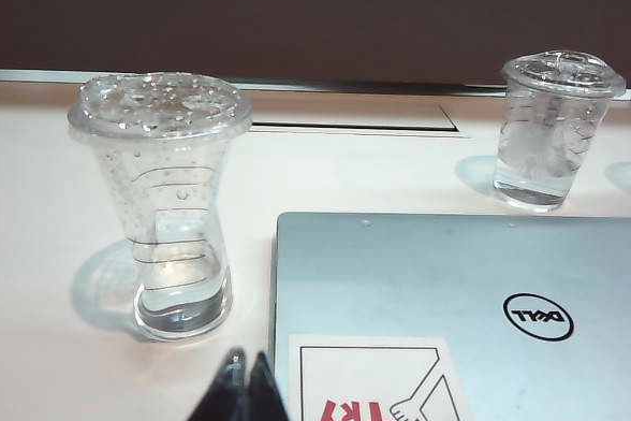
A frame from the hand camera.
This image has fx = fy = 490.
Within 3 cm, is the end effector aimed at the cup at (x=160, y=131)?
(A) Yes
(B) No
(B)
